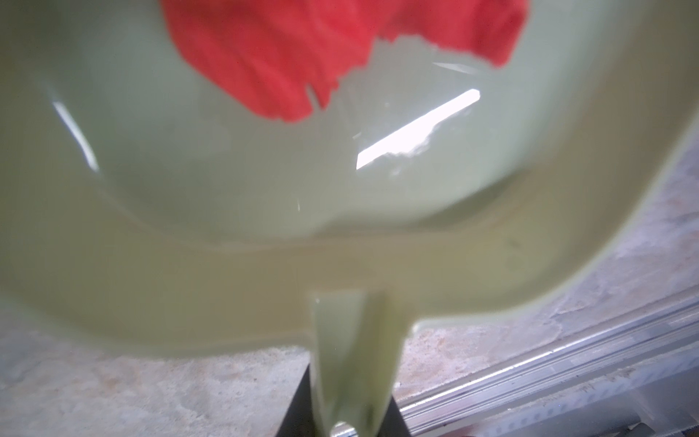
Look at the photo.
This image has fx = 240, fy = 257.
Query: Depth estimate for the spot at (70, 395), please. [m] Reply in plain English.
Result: The camera is 0.091m from the spot at (70, 395).
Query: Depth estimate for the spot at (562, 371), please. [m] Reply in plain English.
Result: The camera is 0.167m from the spot at (562, 371).
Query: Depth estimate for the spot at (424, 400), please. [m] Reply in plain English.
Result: The camera is 0.153m from the spot at (424, 400).
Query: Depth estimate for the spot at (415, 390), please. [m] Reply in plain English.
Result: The camera is 0.146m from the spot at (415, 390).
